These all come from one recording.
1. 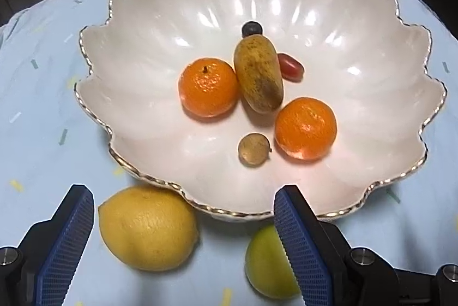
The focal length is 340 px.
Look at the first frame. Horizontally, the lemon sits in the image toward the left.
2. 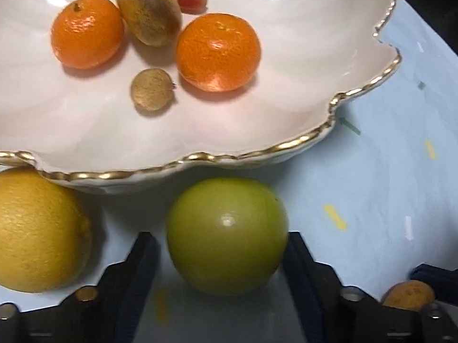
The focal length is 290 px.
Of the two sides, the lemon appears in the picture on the left.
